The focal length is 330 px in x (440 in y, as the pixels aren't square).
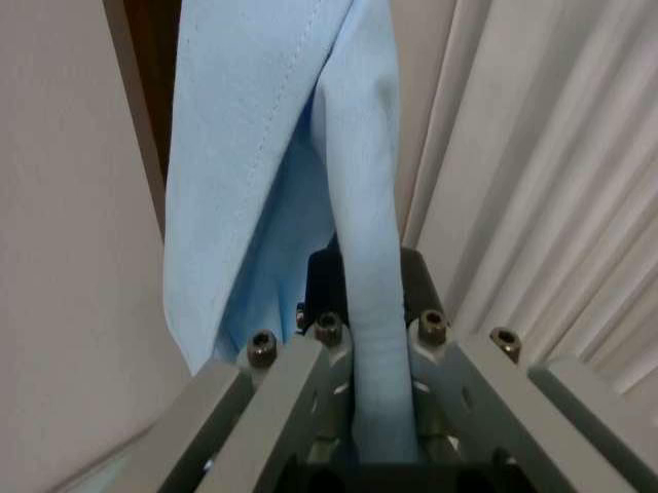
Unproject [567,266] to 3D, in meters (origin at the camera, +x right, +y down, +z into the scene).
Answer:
(0.319, 0.017, 0.433)

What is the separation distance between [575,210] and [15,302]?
599 millimetres

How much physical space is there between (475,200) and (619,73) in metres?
0.203

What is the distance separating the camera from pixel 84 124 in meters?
0.272

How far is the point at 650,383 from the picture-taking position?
0.434m

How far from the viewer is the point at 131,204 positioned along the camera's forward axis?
32.1 cm

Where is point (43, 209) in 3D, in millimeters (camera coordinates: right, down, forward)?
(-239, -26, 279)

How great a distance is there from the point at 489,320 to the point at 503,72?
0.924 feet

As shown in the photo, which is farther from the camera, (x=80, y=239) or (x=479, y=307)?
(x=479, y=307)

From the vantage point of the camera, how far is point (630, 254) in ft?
1.289

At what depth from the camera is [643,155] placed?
0.344 metres

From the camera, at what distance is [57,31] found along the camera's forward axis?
0.240m

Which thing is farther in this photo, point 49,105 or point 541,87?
point 541,87

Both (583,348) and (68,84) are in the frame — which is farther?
(583,348)

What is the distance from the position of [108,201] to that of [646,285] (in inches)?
23.58

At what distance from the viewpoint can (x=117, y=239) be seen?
327 millimetres

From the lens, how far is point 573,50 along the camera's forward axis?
365 millimetres
